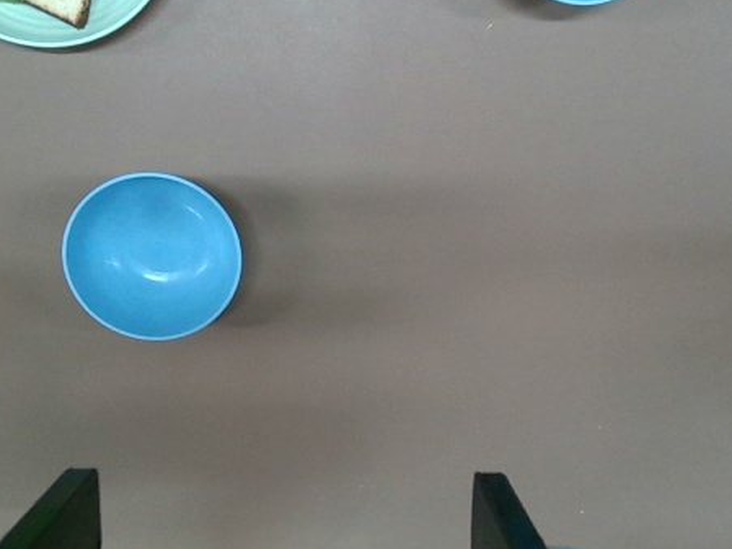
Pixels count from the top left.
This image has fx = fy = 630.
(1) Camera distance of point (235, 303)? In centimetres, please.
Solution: 55.2 centimetres
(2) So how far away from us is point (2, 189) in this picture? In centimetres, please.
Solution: 49.4 centimetres
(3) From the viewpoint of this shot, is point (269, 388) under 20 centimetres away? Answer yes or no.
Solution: no
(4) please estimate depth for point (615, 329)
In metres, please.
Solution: 0.612 metres
